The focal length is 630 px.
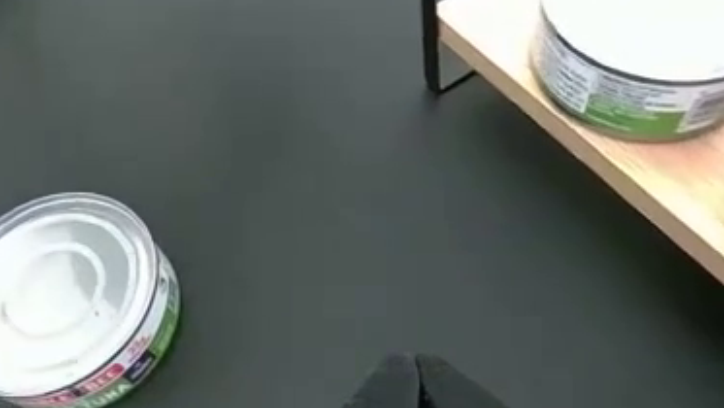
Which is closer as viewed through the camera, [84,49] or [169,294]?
[169,294]

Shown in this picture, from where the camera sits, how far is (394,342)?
245mm

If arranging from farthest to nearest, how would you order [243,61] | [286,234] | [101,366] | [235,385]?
[243,61] > [286,234] > [235,385] > [101,366]

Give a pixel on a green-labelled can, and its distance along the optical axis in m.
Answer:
(61,304), 0.232 m

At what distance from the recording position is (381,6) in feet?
1.162

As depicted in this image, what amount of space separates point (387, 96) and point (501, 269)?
0.109 meters

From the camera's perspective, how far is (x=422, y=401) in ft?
0.272

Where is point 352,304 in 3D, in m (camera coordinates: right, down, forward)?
(-0.004, 0.041, 0.256)

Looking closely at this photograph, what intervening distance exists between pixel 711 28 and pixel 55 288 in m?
0.253

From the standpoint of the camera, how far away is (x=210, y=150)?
309 mm

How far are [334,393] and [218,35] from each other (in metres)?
0.212

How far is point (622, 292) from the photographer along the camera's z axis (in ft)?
0.815

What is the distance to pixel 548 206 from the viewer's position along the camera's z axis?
0.274m

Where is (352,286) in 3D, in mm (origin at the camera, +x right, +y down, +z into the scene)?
(-4, 35, 261)

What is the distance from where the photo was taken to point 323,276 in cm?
26.4

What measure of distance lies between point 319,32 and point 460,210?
0.445 feet

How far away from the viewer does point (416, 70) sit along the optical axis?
32.5 centimetres

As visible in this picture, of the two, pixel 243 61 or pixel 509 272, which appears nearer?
pixel 509 272
